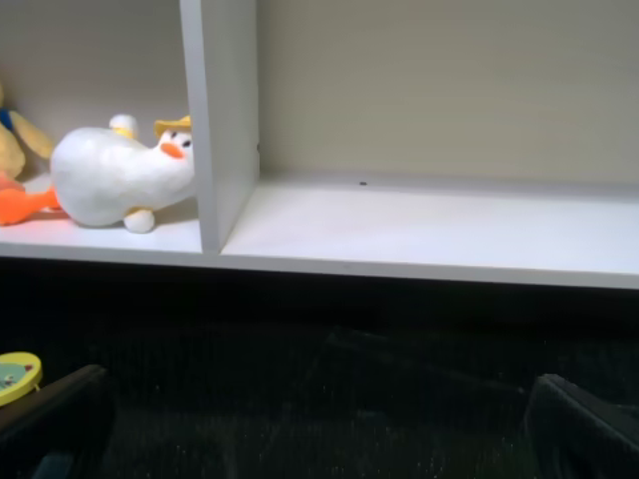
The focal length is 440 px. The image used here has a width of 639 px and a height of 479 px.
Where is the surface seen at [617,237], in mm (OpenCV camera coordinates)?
(246, -2, 357)

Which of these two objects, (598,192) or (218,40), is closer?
(218,40)

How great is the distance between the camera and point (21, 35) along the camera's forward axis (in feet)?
1.347

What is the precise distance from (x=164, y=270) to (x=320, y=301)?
6.76 inches

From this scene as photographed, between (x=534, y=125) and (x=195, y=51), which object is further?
(x=534, y=125)

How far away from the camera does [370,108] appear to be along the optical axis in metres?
0.447

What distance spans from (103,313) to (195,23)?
26.6cm

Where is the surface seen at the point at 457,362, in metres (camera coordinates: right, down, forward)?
(0.108, 0.097, 0.341)

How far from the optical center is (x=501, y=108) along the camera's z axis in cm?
43.8

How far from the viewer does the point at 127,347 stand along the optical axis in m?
0.353

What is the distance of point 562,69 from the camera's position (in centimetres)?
42.0

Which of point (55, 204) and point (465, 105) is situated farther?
point (465, 105)

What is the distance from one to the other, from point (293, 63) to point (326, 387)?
0.310m

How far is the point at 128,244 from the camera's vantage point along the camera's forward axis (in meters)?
0.319

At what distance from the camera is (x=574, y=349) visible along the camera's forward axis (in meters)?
0.354

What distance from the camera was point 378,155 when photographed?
46.7 centimetres

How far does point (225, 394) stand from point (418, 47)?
1.169 ft
